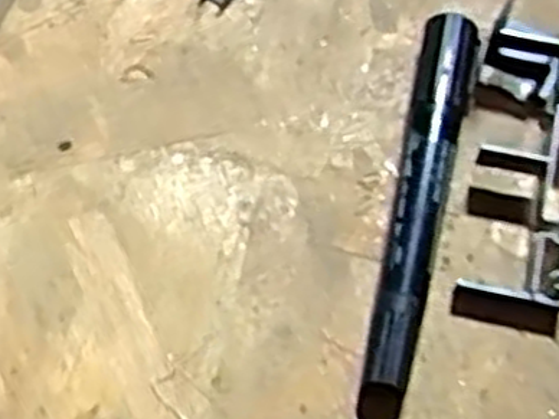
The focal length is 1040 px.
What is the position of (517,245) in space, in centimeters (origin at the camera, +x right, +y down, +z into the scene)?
(8.0, 1.2, 34.5)

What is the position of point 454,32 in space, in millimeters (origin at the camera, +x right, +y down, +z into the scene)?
(63, -63, 369)

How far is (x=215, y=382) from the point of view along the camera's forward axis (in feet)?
1.046

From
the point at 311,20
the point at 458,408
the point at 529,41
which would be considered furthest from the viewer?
the point at 311,20

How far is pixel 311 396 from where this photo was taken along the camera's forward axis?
31.9 cm

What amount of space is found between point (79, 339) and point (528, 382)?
0.140 meters

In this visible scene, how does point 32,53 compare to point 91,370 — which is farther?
point 32,53

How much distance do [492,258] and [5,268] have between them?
0.160 meters

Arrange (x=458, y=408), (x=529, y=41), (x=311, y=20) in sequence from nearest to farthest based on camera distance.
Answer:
(x=458, y=408)
(x=529, y=41)
(x=311, y=20)

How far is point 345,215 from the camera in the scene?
350 mm

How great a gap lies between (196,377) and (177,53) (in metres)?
0.126

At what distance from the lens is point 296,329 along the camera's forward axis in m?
0.329

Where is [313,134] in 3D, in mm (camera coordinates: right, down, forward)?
(12, -26, 365)

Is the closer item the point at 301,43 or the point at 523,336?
the point at 523,336

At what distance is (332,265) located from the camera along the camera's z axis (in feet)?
1.123

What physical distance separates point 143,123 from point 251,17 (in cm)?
6.1

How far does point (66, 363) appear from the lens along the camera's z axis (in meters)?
0.320

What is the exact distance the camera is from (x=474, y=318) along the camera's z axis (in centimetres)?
33.2

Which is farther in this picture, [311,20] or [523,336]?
[311,20]

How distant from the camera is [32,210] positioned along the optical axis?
1.138 feet

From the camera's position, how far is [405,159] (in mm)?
348

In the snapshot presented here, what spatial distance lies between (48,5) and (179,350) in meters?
0.149

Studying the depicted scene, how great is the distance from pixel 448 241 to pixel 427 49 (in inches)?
2.83
